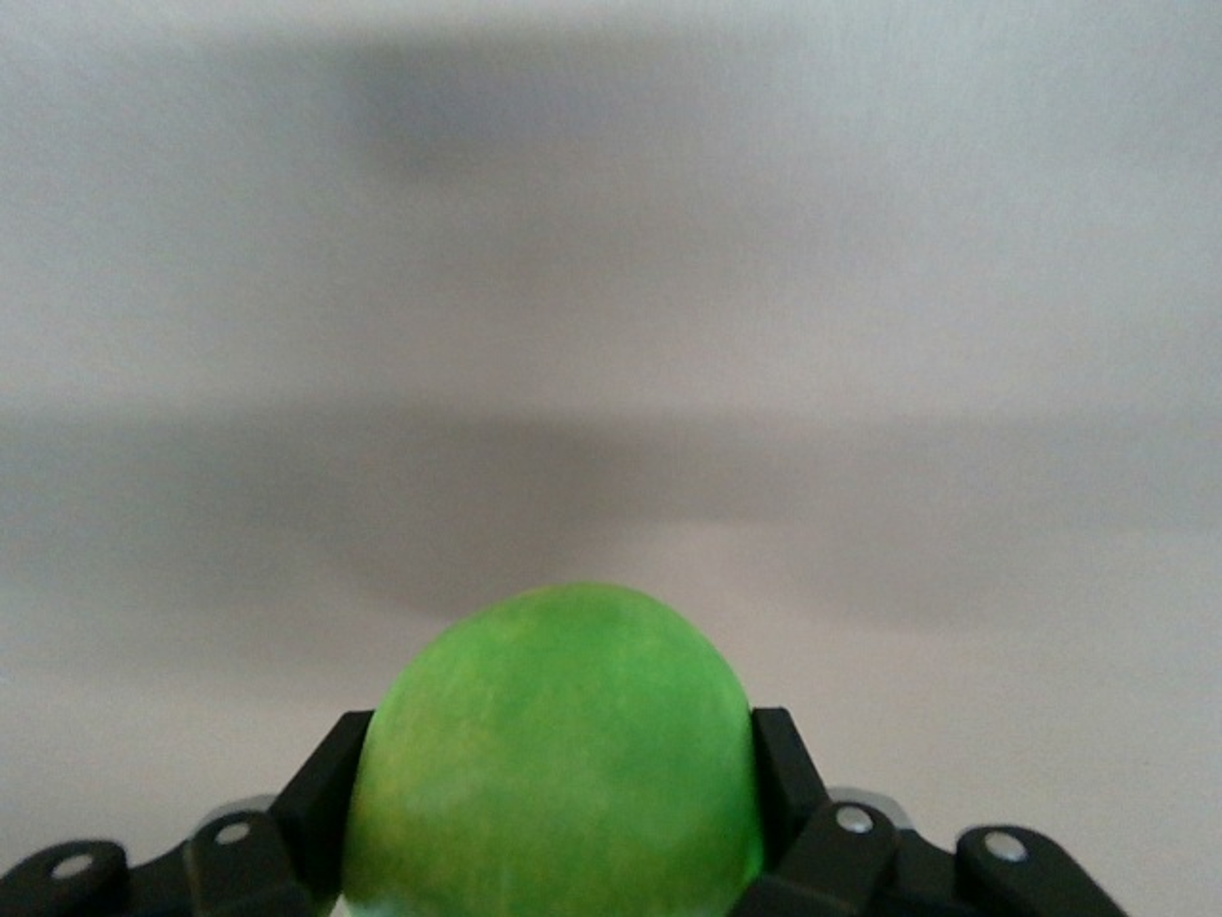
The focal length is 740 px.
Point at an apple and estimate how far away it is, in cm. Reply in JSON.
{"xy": [558, 768], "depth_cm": 11.5}
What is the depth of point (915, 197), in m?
0.189
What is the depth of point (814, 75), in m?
0.176
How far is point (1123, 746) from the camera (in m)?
0.294
